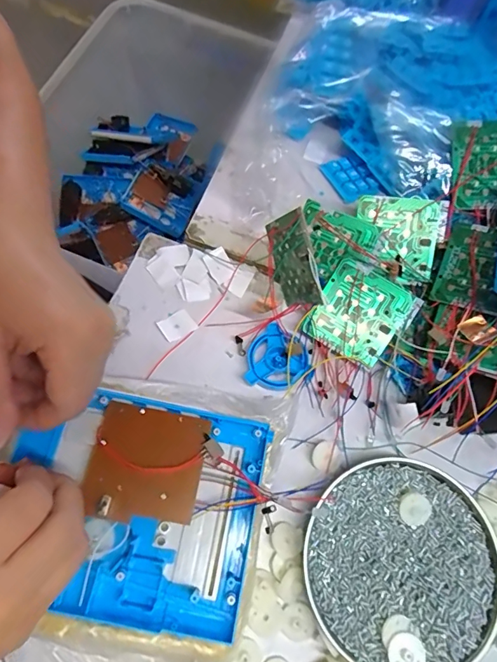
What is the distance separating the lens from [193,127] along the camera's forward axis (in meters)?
1.107

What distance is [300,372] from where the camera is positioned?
1.160 ft

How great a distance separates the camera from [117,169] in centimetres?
100.7

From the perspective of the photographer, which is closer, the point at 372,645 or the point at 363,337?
the point at 372,645

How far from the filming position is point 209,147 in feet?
3.657

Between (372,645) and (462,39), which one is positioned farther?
(462,39)

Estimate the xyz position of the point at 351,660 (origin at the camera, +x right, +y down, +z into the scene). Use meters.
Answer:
(0.065, 0.209, 0.282)

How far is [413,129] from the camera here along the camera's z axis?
374 mm

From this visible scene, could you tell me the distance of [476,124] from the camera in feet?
1.204

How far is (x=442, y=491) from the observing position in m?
0.331

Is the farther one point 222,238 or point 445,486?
point 222,238

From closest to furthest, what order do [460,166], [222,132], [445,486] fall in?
[445,486] < [460,166] < [222,132]

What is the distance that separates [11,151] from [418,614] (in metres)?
0.411

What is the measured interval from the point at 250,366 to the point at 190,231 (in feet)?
0.437

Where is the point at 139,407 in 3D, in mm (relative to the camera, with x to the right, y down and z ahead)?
(-76, 53, 310)

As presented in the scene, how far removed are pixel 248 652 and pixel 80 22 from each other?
184.1cm

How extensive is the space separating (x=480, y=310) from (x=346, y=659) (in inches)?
10.31

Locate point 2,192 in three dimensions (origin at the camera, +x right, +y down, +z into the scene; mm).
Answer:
(-149, -84, 270)

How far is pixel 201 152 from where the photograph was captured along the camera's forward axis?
1120 mm

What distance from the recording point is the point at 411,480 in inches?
13.05

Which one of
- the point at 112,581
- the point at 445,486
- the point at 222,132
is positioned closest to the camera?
the point at 112,581

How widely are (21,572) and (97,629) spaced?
0.275ft

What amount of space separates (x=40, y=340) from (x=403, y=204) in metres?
0.303
